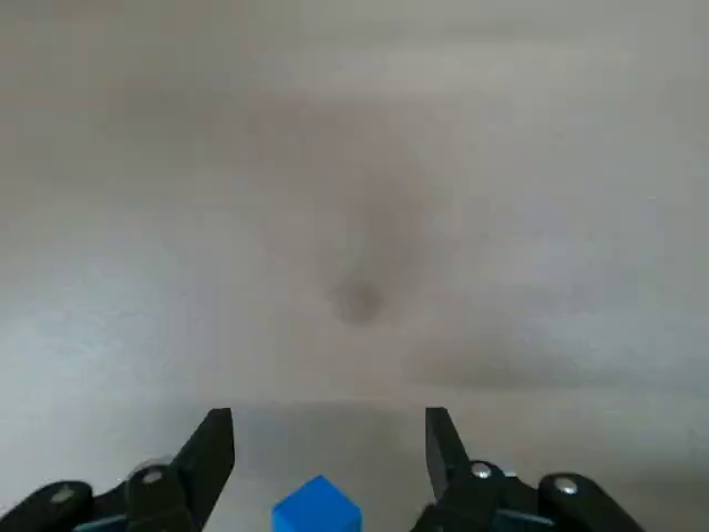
(1) What is the distance between the camera and the surface at (257, 20) in cm?
Solution: around 15.4 centimetres
(2) camera to the surface at (485, 351) distance pls
In cm, please.
Solution: around 18.7 centimetres
(3) What's the camera's distance to the surface at (191, 136) in cm?
Solution: around 17.0 centimetres
(4) What is the true 3D distance from the surface at (20, 463) to the surface at (644, 470) in cm?
Solution: around 31.7 centimetres
(5) Checking: how far is the surface at (331, 244) from the surface at (191, 136) in cm?
Solution: around 7.0 centimetres
(6) Along the camera's depth axis, how much farther is the surface at (331, 244) than the surface at (500, 71) in cm?
Solution: around 2.5 centimetres
(7) In this picture, how far from the camera is the surface at (20, 463) in cm?
Solution: around 23.0 centimetres
